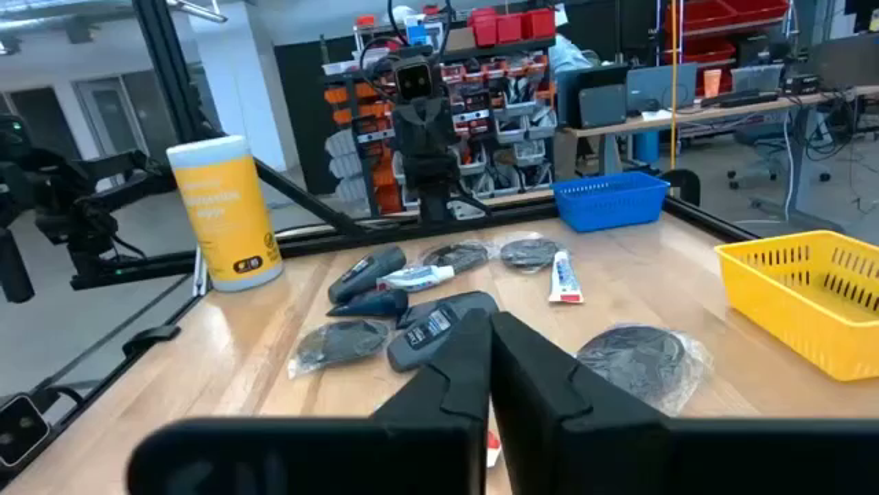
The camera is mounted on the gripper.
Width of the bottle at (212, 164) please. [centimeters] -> approx. 9.8 centimeters
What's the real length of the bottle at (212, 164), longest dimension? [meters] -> approx. 0.208 meters
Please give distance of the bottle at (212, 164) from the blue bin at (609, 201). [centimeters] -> approx. 55.1 centimeters
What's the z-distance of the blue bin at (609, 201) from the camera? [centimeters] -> approx. 65.3 centimeters
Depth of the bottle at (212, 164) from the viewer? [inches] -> approx. 23.0 inches
